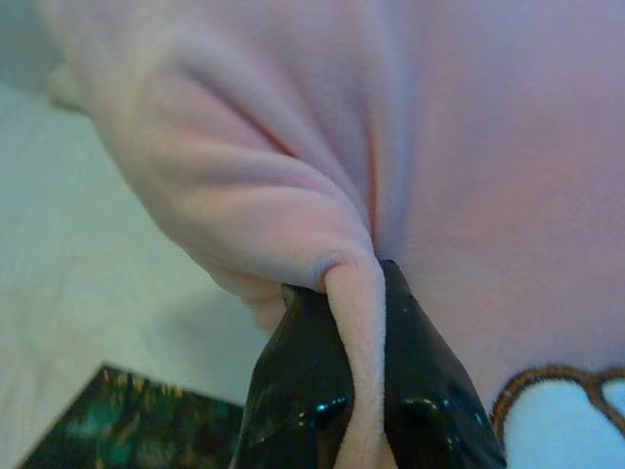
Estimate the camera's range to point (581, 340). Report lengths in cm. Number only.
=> 9.4
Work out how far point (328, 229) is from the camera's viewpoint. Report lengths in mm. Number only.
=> 70
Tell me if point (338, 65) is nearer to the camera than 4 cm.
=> No
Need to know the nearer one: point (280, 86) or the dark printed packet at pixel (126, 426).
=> point (280, 86)
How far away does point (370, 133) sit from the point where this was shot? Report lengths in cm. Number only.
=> 8.9
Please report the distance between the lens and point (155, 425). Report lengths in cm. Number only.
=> 30.6
